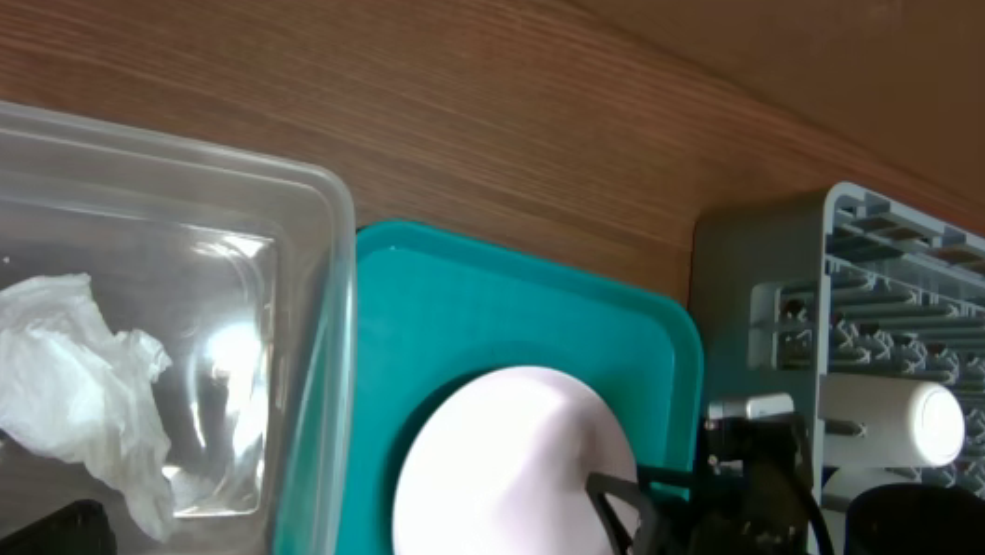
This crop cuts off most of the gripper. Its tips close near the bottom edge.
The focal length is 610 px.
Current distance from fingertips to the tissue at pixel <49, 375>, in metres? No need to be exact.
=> 0.23 metres
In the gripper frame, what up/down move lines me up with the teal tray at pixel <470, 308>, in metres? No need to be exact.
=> down: 0.10 metres
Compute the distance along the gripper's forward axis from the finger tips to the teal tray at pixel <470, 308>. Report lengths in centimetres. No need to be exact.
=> 30 centimetres
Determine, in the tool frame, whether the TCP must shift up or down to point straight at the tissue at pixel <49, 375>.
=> down
